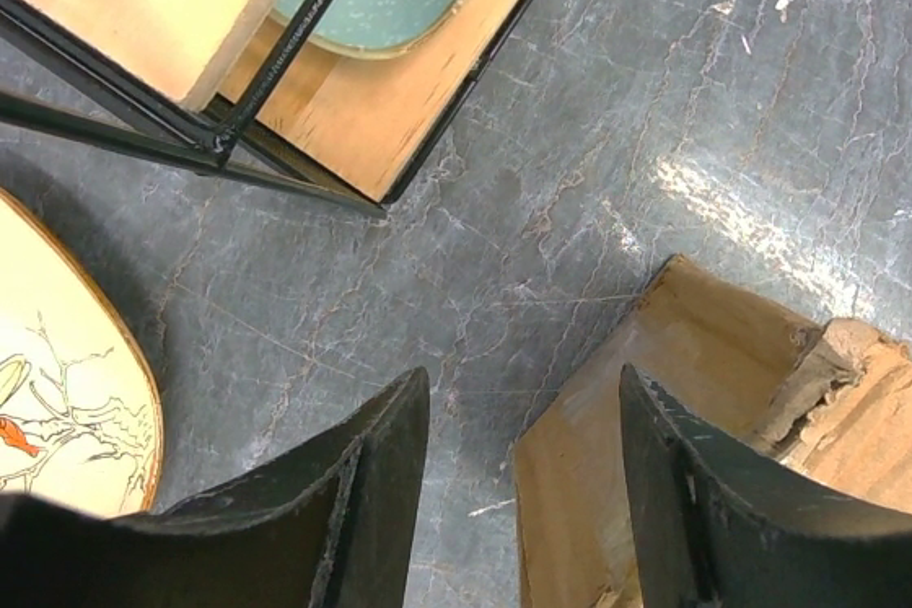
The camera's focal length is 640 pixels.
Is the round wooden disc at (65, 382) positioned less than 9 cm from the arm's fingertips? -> No.
